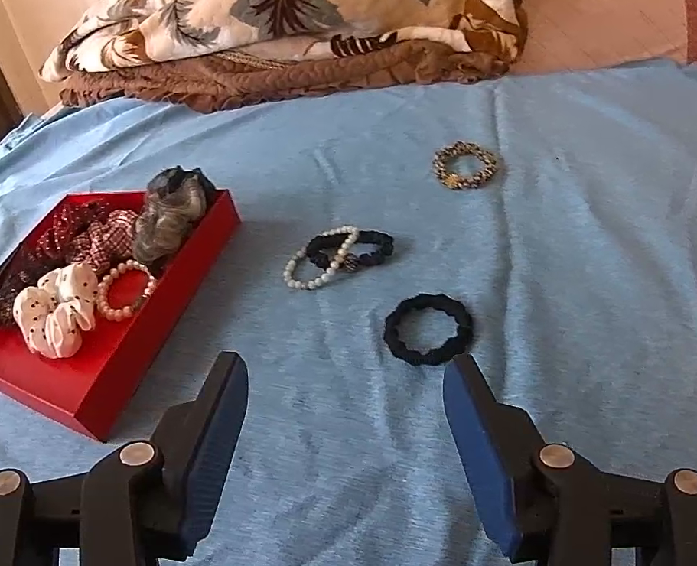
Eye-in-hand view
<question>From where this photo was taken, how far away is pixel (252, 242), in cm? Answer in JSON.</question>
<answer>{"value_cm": 39}</answer>
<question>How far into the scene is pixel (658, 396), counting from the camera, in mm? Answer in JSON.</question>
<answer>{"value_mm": 216}</answer>
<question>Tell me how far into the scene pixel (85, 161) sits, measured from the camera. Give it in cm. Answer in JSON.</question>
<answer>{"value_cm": 59}</answer>
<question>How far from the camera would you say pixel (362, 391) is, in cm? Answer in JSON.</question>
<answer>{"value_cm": 27}</answer>
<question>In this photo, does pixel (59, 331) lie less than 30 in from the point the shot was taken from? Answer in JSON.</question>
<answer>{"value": true}</answer>
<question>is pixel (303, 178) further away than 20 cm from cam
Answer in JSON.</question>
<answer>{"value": true}</answer>
